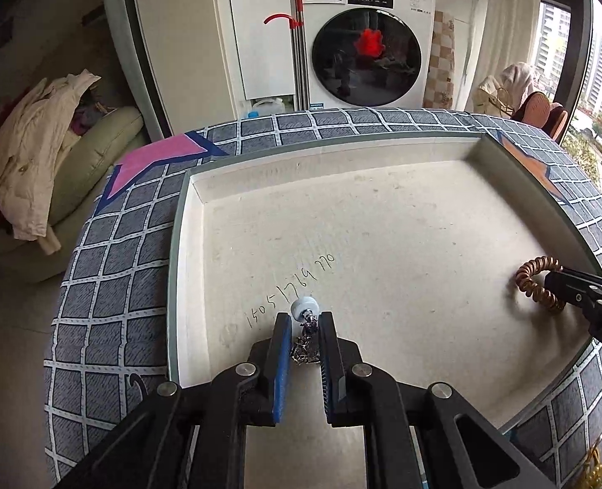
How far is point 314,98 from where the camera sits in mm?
1024

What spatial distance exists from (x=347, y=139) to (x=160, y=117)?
0.893m

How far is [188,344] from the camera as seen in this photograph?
10.9 cm

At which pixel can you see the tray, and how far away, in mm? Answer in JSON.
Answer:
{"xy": [186, 236], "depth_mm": 150}

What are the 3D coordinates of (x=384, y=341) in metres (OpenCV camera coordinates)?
(0.044, 0.050, 0.122)

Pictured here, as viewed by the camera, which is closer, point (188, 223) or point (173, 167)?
point (188, 223)

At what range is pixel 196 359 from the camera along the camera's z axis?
0.110m

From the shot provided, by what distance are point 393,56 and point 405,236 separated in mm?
1122

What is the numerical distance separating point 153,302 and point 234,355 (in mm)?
70

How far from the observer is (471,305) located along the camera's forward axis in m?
0.128

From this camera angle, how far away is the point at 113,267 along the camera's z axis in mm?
172

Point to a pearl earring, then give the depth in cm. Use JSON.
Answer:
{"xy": [303, 307], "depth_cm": 12.3}

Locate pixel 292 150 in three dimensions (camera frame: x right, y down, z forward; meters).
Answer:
(-0.007, -0.071, 0.186)

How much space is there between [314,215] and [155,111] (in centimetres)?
91.7

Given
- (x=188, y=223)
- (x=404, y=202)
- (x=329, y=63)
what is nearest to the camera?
(x=188, y=223)

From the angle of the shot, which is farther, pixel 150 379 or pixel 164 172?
pixel 164 172

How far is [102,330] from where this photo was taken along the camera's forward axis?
137 millimetres

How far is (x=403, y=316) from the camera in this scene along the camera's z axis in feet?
0.424

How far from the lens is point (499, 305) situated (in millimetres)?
125
